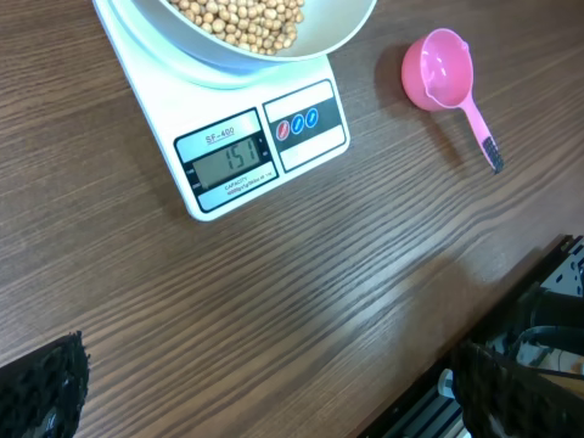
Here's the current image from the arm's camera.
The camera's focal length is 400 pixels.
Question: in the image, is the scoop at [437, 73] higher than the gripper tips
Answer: Yes.

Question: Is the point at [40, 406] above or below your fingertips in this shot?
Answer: Below.

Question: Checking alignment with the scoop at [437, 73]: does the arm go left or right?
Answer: Right.

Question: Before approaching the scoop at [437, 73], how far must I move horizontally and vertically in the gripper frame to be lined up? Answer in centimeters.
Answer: 15.6 cm to the right; 3.1 cm up.

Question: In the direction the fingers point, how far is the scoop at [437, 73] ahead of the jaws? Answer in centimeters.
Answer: 34.5 cm.

